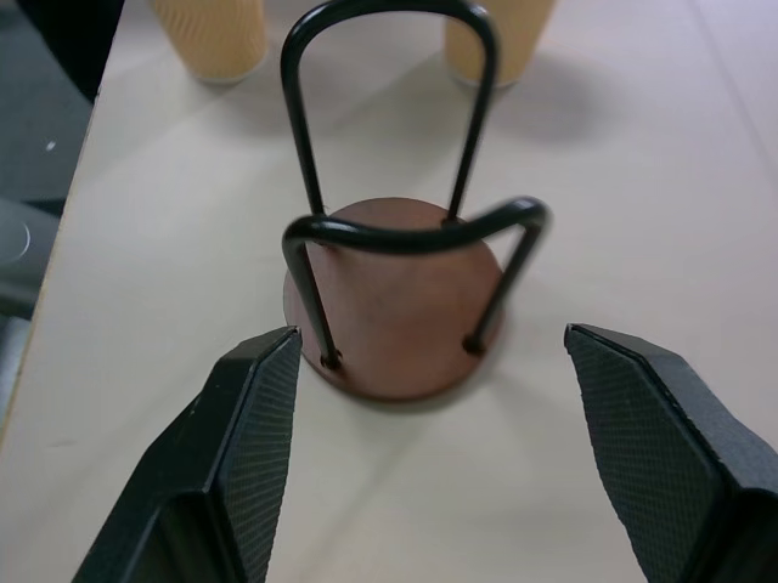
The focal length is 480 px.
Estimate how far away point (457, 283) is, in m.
0.23
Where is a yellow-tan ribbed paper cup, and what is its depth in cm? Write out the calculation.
Pixel: (216, 35)
Opposite edges: (172, 41), (265, 41)
Size in pixels = 265 - 172 = 93 px
Actual size: about 5.3 cm
Distance = focal length * actual size / size in pixels = 480 * 5.3 / 93 = 27.4 cm
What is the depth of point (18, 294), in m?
0.40
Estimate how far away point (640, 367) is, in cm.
7.7
